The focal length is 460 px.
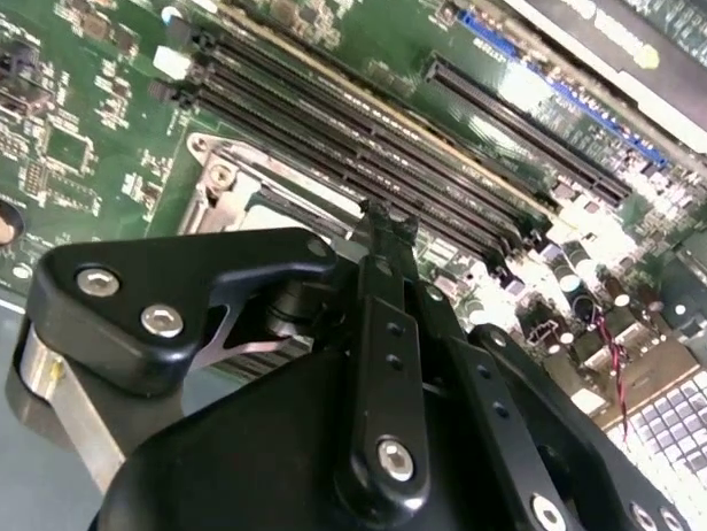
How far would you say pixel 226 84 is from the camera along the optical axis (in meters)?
0.155

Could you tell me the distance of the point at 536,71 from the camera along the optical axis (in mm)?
144

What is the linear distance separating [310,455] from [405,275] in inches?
2.74

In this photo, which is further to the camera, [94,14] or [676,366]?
[676,366]

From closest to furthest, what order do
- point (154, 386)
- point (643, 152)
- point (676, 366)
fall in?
point (154, 386) < point (643, 152) < point (676, 366)

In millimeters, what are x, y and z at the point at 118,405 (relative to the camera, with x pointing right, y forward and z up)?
(-36, 68, -21)

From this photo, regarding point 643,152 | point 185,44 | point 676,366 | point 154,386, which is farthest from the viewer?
point 676,366

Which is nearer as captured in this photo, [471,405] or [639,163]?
[471,405]

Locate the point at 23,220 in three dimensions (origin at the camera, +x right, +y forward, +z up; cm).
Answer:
(-14.4, 19.5, 2.0)

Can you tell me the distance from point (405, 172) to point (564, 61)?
8.8cm

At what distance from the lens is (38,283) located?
0.224 feet

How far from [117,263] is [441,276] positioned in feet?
0.471

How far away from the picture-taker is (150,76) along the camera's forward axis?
0.159m

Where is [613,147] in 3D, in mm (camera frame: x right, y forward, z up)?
(96, 168, 43)

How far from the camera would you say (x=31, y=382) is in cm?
7.7

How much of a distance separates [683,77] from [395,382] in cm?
8.1

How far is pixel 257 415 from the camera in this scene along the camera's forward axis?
6.7 cm

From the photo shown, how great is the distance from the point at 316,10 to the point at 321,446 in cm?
13.4

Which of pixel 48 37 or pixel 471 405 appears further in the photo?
pixel 48 37

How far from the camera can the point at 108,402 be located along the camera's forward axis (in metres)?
0.068

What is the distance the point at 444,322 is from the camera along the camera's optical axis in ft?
0.368

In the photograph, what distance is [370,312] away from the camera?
0.093 meters

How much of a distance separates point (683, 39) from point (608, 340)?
0.112 metres
